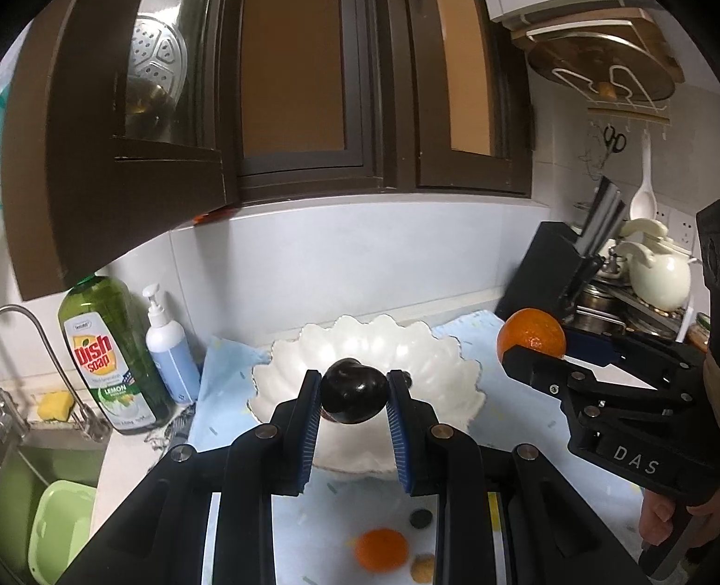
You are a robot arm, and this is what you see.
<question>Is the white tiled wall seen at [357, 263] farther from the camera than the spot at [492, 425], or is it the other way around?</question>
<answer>the white tiled wall seen at [357, 263]</answer>
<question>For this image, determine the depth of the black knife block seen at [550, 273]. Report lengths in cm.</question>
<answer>41.8 cm</answer>
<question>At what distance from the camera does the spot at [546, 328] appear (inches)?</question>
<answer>5.4 in</answer>
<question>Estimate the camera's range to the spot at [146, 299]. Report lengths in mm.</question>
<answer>318 mm</answer>
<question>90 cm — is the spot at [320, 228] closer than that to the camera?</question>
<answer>yes</answer>
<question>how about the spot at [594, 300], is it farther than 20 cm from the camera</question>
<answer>yes</answer>
